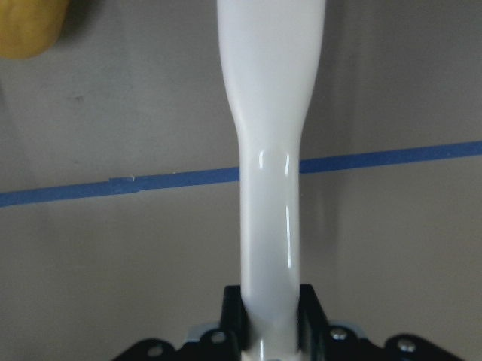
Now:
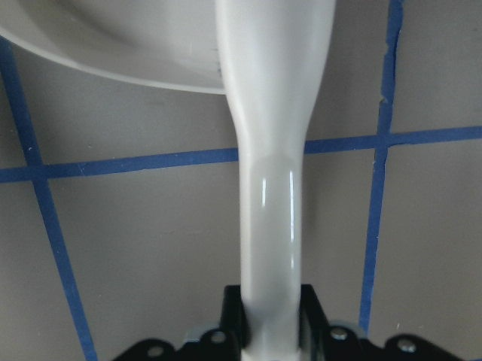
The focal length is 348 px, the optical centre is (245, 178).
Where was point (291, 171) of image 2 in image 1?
moved
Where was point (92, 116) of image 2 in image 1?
out of view
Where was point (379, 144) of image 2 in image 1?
hidden
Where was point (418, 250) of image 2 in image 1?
[334, 285]
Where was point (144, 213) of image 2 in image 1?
[22, 248]
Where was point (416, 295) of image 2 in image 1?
hidden
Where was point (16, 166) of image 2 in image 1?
out of view
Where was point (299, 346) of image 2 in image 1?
moved
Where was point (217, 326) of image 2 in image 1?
on the gripper
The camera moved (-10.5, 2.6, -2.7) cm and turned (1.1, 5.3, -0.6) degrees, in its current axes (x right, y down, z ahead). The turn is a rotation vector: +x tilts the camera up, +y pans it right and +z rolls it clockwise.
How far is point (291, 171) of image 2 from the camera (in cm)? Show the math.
Match in image 1: it moved, so can't triangulate
Depth ≈ 12.9 cm
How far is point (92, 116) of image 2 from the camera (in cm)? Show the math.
Match in image 1: out of view, so can't triangulate
Depth ≈ 22.3 cm
